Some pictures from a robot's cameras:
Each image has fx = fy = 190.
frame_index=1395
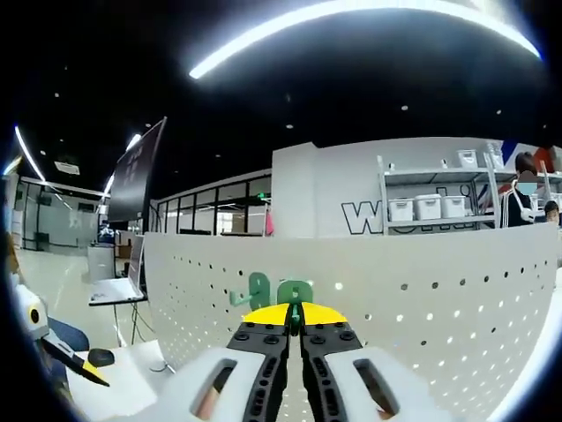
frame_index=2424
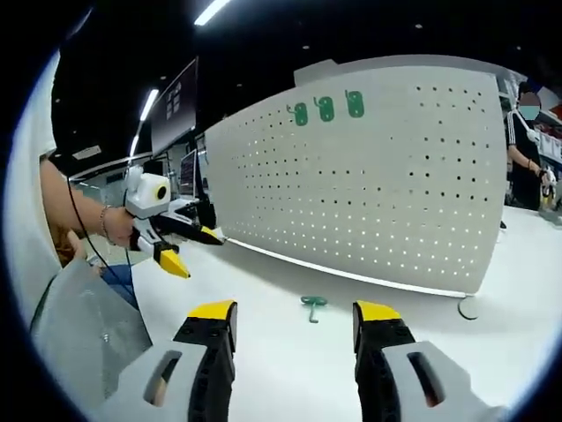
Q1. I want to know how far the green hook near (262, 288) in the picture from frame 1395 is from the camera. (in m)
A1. 0.17 m

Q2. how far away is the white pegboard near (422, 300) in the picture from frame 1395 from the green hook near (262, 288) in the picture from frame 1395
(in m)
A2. 0.14 m

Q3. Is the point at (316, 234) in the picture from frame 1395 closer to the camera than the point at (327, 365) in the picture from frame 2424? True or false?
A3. false

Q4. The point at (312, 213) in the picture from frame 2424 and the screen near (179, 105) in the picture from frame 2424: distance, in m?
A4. 0.78 m

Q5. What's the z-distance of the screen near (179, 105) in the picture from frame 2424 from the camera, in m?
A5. 0.66 m

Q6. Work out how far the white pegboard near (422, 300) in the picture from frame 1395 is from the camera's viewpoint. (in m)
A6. 0.10 m

